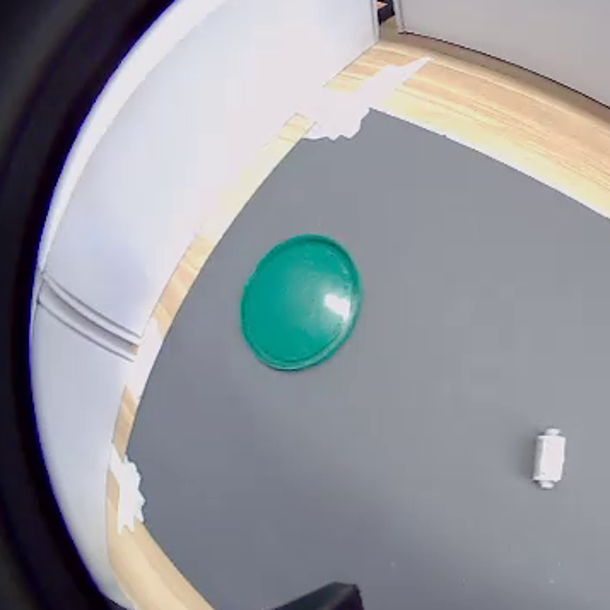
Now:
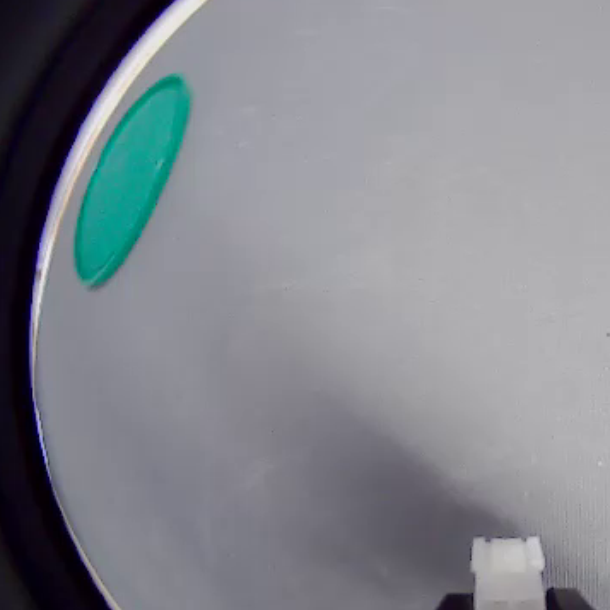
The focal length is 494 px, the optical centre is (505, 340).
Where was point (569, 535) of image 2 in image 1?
[574, 460]
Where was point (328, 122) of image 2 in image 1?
[456, 299]
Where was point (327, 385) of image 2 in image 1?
[474, 409]
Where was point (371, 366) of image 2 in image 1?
[492, 400]
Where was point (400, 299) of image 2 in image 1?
[501, 374]
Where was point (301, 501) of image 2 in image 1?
[462, 459]
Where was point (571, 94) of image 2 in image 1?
[557, 281]
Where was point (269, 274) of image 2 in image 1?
[442, 367]
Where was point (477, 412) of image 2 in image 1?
[534, 413]
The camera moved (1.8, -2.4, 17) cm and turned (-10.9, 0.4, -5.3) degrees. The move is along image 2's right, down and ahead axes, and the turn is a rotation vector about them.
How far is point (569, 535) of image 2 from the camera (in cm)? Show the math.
Same point in image 1: (574, 460)
Lens distortion: too large to triangulate
Depth by eye ≈ 9.8 cm
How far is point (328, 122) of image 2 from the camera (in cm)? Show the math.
Same point in image 1: (456, 299)
Lens distortion: too large to triangulate
Depth by eye ≈ 9.7 cm
